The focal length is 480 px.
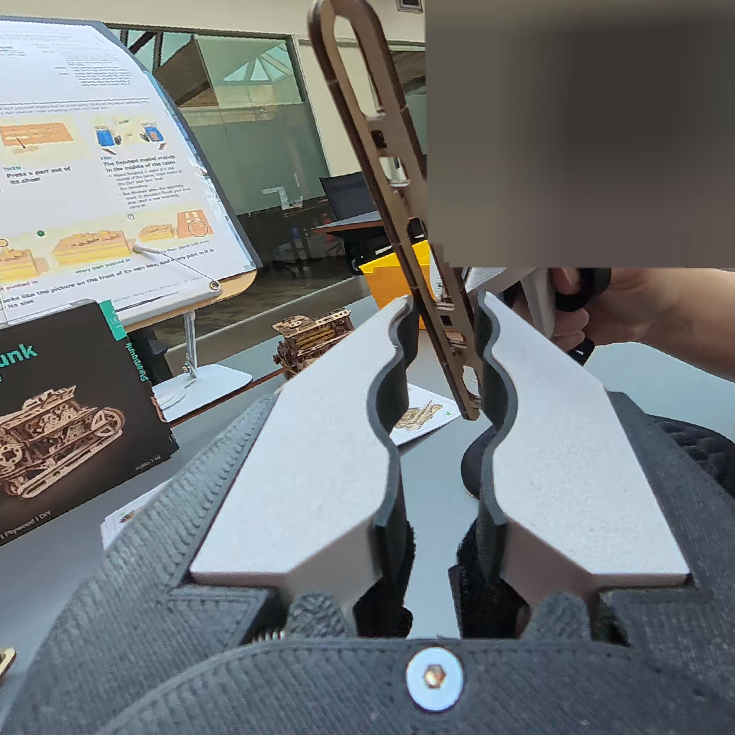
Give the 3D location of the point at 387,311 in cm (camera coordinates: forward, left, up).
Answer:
(12.3, -0.6, 1.4)

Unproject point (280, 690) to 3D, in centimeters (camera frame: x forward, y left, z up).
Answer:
(5.4, 0.8, -3.3)

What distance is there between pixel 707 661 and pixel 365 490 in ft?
0.160

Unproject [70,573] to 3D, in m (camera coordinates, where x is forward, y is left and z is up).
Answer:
(0.408, 0.210, -0.149)

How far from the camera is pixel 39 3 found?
138.34 inches

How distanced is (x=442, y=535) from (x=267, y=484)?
0.861 feet

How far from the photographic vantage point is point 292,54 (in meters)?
4.740

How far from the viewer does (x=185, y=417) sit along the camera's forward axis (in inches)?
25.38

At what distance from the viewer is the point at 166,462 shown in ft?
1.764

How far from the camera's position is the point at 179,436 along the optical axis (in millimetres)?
592

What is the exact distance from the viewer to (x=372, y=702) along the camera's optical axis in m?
0.051

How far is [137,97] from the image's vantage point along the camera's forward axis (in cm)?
63.9

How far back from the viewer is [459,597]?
0.250m

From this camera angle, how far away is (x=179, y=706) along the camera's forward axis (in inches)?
2.14
